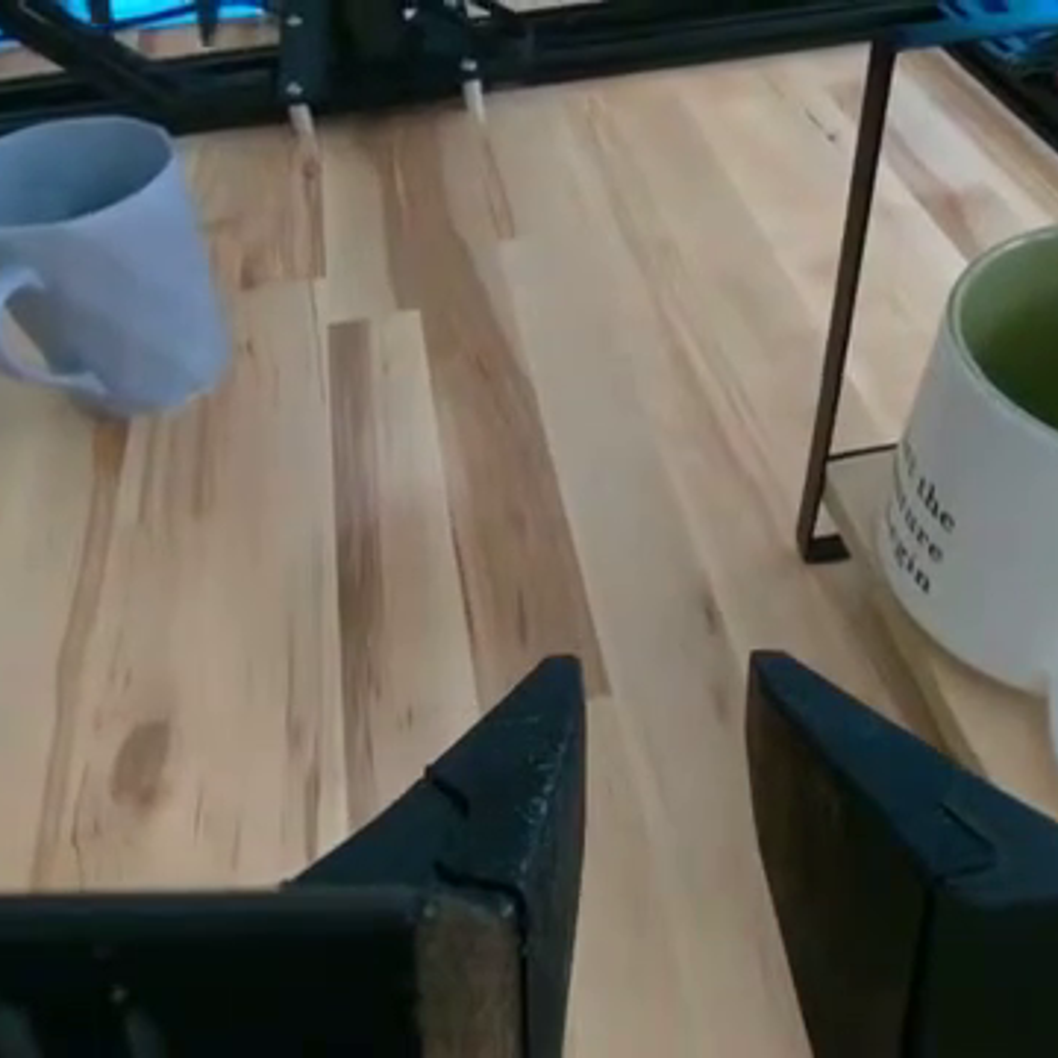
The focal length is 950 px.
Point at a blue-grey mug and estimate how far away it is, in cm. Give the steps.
Pixel: (27, 189)
Endpoints: (50, 121), (116, 414)
Span in pixels = √((116 - 50)² + (414 - 121)²) = 300 px
Physical span ≈ 12.2 cm
Distance from the camera = focal length × physical span / span in pixels = 950 × 12.2 / 300 = 38.6 cm
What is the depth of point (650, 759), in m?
0.30
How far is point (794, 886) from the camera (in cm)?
8.6
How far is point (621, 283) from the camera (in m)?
0.46
